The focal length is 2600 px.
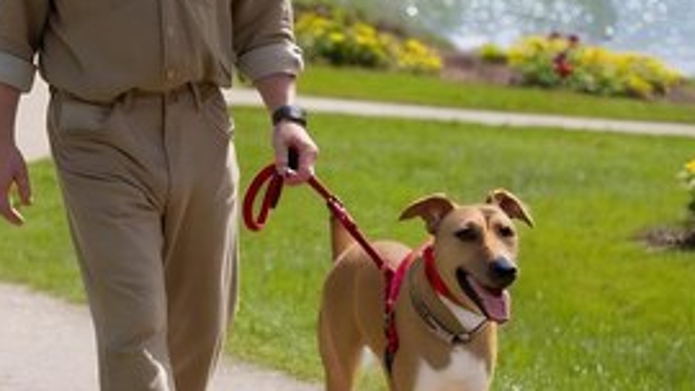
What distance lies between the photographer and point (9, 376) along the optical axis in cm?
1076

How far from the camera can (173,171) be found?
23.3 ft

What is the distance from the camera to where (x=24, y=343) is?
38.1 ft

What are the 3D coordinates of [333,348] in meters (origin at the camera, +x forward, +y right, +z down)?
(7.85, -0.04, 0.46)

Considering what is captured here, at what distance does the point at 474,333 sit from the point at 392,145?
13.5 metres

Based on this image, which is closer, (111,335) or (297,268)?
(111,335)

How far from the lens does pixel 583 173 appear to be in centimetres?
1951

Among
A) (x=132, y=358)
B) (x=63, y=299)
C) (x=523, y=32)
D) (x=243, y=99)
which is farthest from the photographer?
(x=523, y=32)

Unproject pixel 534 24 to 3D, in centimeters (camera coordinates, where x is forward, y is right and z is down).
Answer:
(3987, 284, -261)

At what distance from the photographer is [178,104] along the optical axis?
713 cm

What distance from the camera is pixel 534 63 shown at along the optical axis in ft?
97.4

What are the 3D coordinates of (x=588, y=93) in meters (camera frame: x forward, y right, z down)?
(28.83, 2.64, -1.12)

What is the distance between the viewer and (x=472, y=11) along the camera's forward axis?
4118 cm

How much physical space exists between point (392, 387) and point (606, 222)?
30.9 feet

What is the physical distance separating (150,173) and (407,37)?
86.8ft

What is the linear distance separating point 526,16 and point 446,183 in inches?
900

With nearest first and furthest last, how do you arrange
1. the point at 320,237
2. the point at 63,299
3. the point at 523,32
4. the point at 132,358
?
the point at 132,358 < the point at 63,299 < the point at 320,237 < the point at 523,32

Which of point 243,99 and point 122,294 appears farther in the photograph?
point 243,99

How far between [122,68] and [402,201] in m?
10.1

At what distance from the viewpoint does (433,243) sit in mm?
7224

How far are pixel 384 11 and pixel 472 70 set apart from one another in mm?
4607

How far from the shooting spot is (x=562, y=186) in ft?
61.6
